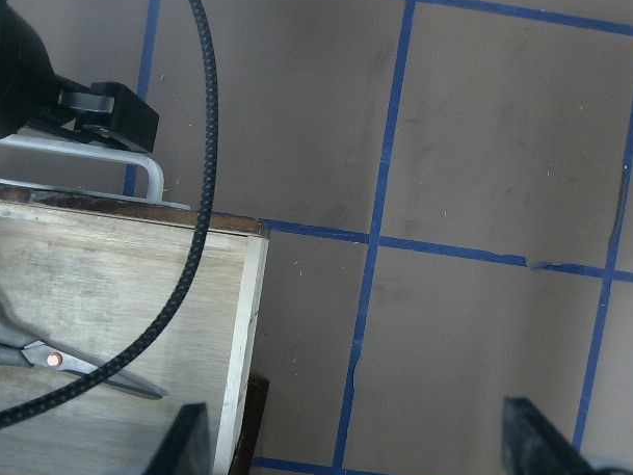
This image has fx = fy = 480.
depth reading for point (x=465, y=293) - 48 centimetres.
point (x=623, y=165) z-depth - 47 centimetres.
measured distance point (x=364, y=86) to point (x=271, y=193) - 14 centimetres.
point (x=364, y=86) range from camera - 46 centimetres.
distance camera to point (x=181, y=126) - 46 centimetres.
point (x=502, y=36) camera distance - 46 centimetres.
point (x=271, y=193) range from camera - 47 centimetres.
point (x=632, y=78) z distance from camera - 47 centimetres.
